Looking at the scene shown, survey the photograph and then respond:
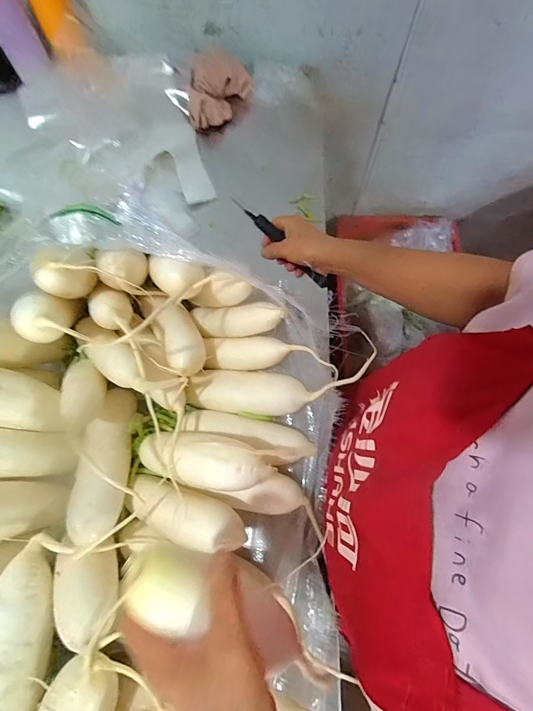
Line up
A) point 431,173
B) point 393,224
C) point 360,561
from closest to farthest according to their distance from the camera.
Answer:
point 360,561 → point 431,173 → point 393,224

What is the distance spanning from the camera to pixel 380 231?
48.88 inches

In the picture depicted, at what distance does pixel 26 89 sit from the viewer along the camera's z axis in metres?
0.698

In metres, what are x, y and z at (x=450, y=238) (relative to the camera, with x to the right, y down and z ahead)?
(0.678, -0.431, 1.258)

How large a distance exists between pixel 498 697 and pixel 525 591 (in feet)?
0.144

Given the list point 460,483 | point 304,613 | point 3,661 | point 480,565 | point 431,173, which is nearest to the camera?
point 480,565

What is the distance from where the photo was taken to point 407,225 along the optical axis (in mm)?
1259

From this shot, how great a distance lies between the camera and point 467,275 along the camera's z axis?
36.4cm

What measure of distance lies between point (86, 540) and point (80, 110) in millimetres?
793

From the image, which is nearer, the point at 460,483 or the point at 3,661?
the point at 460,483

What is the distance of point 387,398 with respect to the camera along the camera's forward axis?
0.280m

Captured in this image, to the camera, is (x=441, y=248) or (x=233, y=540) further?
(x=441, y=248)

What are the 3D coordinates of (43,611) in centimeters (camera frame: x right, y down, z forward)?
(-22.6, 25.9, 34.6)

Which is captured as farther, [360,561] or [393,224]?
[393,224]

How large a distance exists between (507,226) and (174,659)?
1685mm

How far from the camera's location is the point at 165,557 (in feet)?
0.789

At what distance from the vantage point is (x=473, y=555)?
0.169 m

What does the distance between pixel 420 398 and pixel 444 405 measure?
0.023m

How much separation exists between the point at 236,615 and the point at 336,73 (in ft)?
3.621

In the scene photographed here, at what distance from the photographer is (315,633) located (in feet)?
1.349

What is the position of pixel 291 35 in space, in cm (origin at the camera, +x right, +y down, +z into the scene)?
(5.8, -73.4, 78.3)

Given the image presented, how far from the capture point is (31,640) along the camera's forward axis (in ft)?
1.075

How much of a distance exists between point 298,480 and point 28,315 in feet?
1.255
